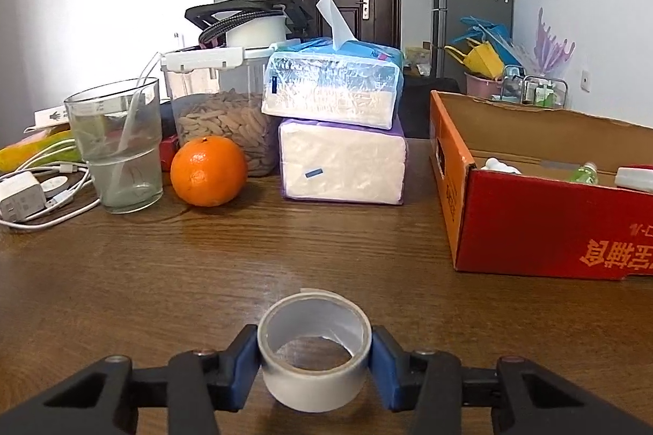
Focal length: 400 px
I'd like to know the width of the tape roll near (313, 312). About 3.7 centimetres
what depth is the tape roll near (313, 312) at About 15.6 centimetres
